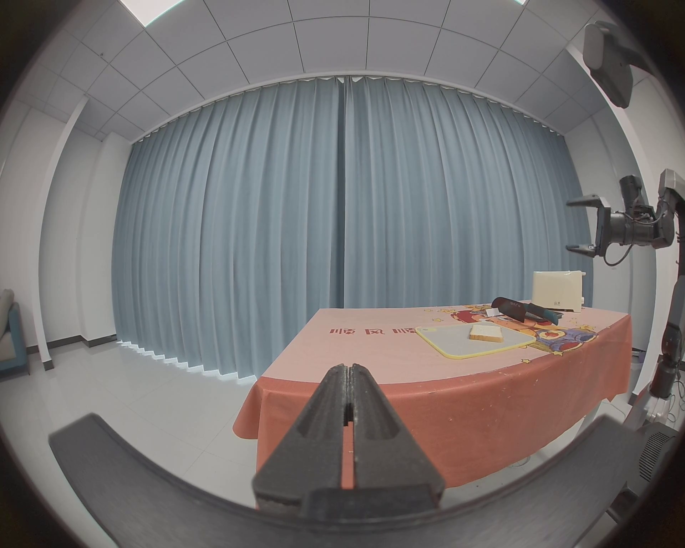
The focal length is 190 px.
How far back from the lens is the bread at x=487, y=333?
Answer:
Along the camera's viewing axis, the bread at x=487, y=333 is 0.346m out.
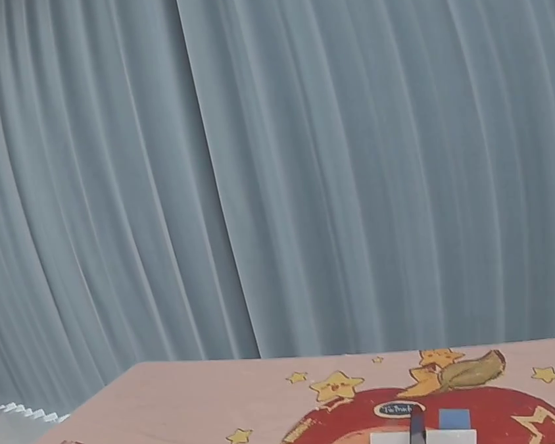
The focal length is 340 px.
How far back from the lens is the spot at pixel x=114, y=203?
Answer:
Along the camera's viewing axis, the spot at pixel x=114, y=203 is 1.363m out.
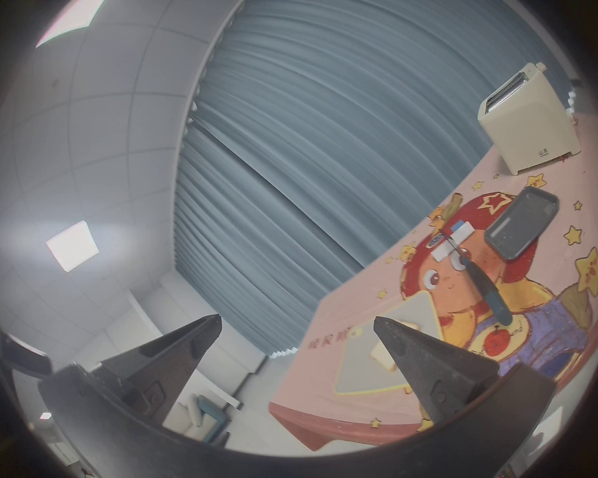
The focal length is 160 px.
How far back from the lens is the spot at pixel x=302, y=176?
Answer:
Along the camera's viewing axis, the spot at pixel x=302, y=176 is 1.097m out.
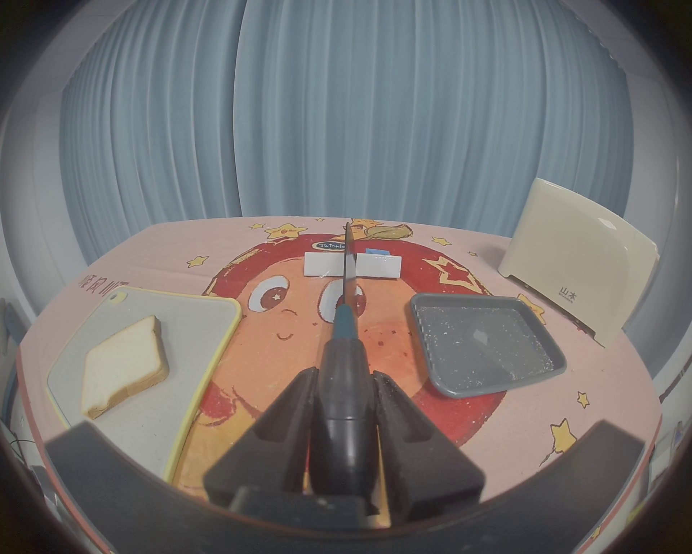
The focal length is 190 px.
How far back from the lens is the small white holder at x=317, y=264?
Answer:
Along the camera's viewing axis, the small white holder at x=317, y=264 is 0.220m out.
